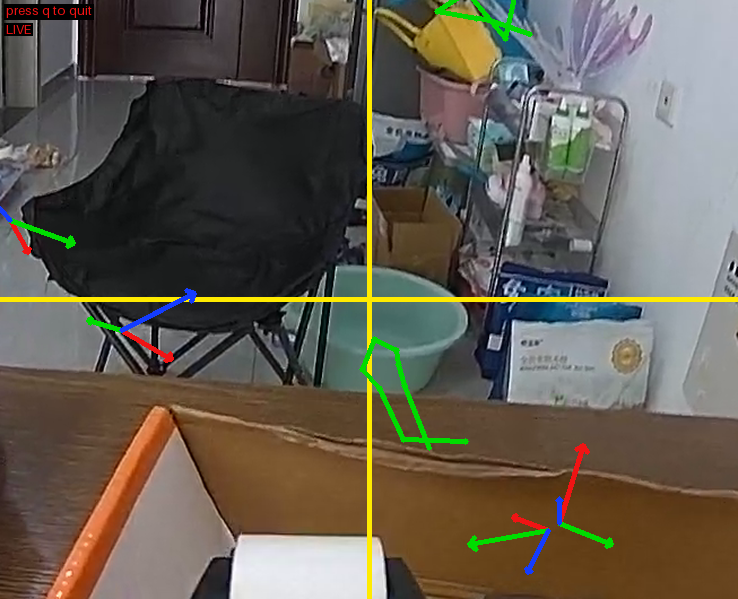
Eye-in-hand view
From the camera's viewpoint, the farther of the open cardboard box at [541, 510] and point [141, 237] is point [141, 237].
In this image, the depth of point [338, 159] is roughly 1.48 m.
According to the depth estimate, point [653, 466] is 0.43 m from the camera.
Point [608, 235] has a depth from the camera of 1.91 m.
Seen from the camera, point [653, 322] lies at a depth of 1.65 m.
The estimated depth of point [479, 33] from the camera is 2.34 m.
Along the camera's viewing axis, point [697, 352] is 1.44 m out.
